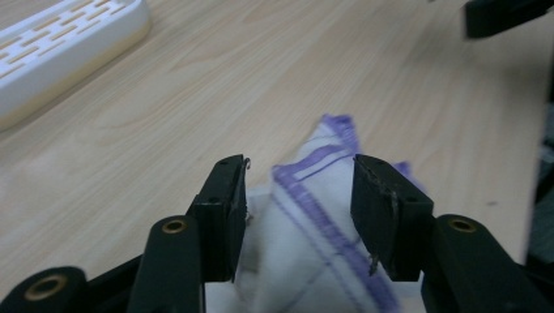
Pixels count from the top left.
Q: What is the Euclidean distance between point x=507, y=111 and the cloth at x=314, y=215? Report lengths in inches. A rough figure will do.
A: ~8 in.
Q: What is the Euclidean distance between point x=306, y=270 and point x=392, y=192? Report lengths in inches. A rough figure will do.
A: ~3 in.
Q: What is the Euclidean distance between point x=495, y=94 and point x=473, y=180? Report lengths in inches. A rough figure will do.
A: ~4 in.
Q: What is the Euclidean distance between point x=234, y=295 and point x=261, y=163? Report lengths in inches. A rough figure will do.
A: ~3 in.
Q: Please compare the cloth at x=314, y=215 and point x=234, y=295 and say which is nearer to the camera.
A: Point x=234, y=295.
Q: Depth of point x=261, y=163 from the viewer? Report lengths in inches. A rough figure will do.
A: ~7 in.
